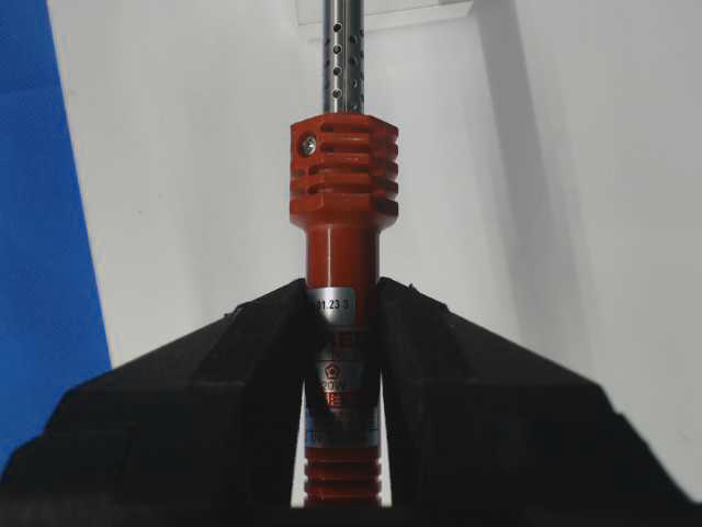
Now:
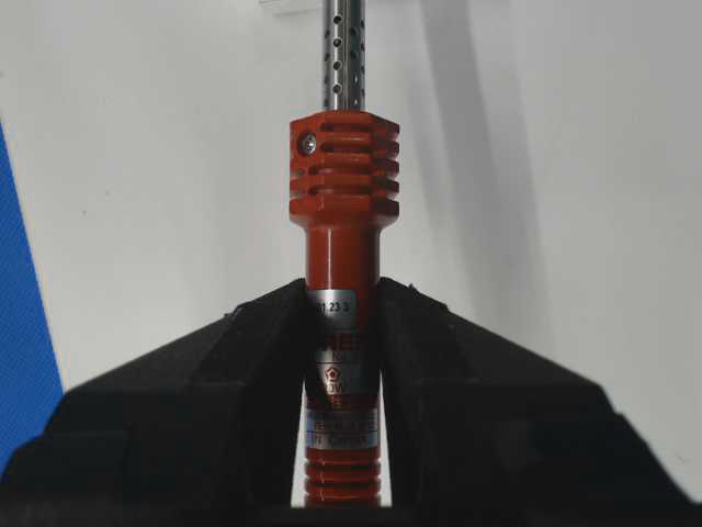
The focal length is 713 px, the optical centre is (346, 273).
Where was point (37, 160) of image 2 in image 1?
[101, 169]
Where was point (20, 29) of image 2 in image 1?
[90, 55]
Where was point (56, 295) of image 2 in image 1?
[113, 293]
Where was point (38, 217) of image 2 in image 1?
[100, 221]
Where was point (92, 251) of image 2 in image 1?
[147, 251]
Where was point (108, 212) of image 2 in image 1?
[162, 215]
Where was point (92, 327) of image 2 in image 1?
[145, 322]
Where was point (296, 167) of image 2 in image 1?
on the gripper
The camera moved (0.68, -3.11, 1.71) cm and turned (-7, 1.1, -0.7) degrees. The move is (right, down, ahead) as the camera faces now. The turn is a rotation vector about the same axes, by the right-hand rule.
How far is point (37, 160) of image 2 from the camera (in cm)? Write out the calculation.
In image 1: (101, 169)
Lens distortion: small
Corrected for the turn = (101, 169) rotated by (7, -1.1, 0.7) degrees = (81, 74)
Disparity in y = 74 - 160 = -86 px
Pixels from centre = 74 - 273 = -199 px
Depth = (focal length * move down - pixels from centre * move ahead) / disparity = (713 * (-3.11) - (-199) * 1.71) / (-86) = (-2217.43 - (-340.29)) / (-86) = -1877.14 / (-86) = 21.8 cm
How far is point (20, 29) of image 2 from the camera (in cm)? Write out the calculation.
In image 1: (90, 55)
Lens distortion: small
Corrected for the turn = (90, 55) rotated by (7, -1.1, 0.7) degrees = (65, -50)
Disparity in y = -50 - 29 = -79 px
Pixels from centre = -50 - 273 = -323 px
Depth = (focal length * move down - pixels from centre * move ahead) / disparity = (713 * (-3.11) - (-323) * 1.71) / (-79) = (-2217.43 - (-552.33)) / (-79) = -1665.1 / (-79) = 21.1 cm
